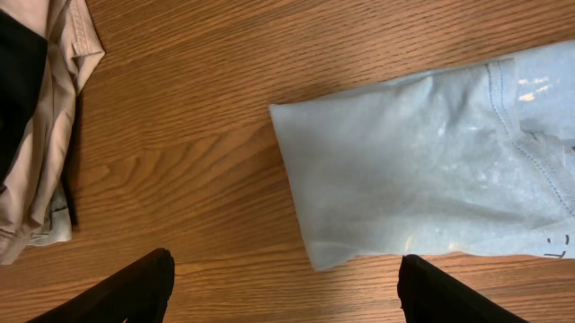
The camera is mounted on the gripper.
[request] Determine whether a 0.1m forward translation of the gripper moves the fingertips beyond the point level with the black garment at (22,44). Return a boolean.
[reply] False
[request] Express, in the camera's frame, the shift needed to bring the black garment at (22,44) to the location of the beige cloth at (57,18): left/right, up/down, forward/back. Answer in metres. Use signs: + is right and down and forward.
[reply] 0.005, -0.035, 0.027
